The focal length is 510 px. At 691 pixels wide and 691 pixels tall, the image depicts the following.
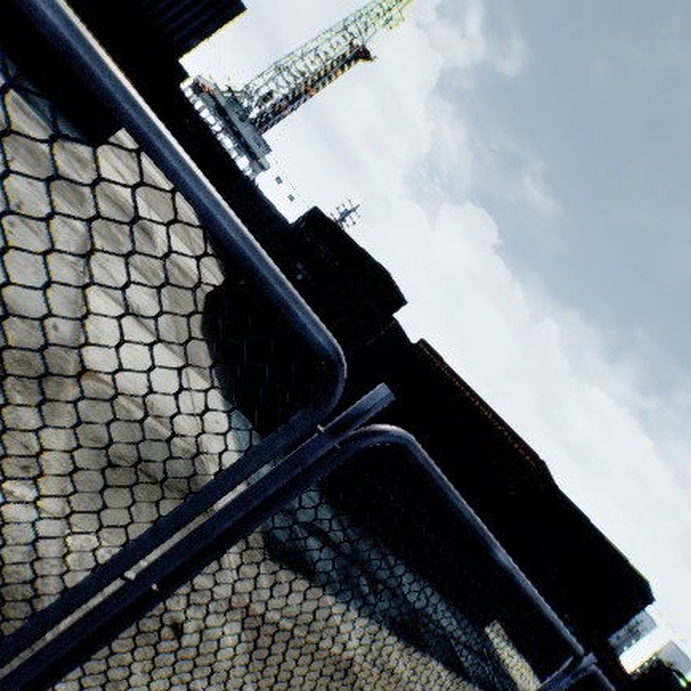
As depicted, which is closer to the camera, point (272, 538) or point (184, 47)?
point (272, 538)

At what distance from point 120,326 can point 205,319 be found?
9834mm

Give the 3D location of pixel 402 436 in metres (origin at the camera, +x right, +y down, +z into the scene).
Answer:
(0.20, 0.32, 1.84)

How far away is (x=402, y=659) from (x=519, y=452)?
20.3 m

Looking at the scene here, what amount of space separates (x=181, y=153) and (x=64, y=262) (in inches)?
238

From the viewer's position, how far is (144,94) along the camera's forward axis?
12771 millimetres

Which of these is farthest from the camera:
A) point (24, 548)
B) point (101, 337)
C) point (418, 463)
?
point (101, 337)

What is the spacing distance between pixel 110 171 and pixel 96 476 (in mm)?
10682

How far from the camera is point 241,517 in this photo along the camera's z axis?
1790mm

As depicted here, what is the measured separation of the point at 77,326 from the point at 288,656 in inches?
152

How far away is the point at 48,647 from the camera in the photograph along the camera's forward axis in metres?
1.72

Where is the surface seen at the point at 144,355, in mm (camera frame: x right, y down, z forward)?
(-2562, 101, 6540)

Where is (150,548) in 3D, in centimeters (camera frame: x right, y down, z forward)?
(-61, 63, 164)

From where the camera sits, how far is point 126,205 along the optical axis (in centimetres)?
1153

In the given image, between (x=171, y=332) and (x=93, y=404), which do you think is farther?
(x=171, y=332)

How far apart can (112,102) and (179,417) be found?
5.62 meters

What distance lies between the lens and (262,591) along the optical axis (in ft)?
17.1

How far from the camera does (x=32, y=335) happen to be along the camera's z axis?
14.9 ft

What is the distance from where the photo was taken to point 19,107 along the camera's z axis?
9.07m

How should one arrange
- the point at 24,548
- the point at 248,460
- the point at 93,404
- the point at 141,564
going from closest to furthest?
the point at 248,460, the point at 24,548, the point at 141,564, the point at 93,404

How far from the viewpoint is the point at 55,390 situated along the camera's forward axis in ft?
14.1

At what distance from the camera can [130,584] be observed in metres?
1.71

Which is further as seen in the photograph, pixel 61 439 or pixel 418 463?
pixel 61 439
